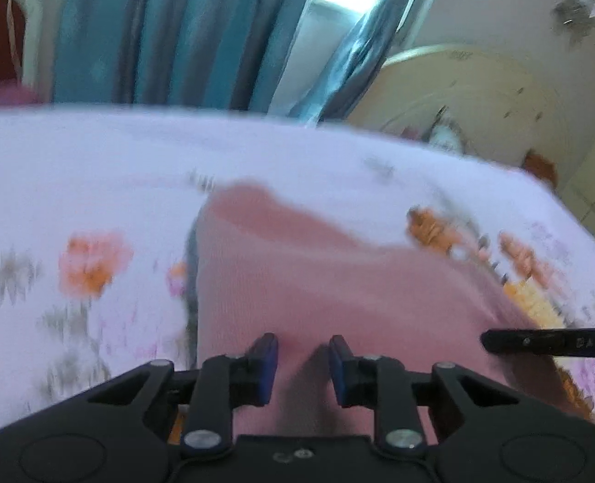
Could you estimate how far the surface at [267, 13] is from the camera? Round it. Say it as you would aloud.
ninety-eight centimetres
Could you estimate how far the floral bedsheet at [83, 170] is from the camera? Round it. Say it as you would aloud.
twenty-six centimetres
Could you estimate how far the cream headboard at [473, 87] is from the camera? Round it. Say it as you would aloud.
one hundred thirty-eight centimetres
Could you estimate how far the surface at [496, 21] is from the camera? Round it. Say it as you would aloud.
one hundred nineteen centimetres
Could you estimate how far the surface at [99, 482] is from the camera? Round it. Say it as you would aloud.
four centimetres
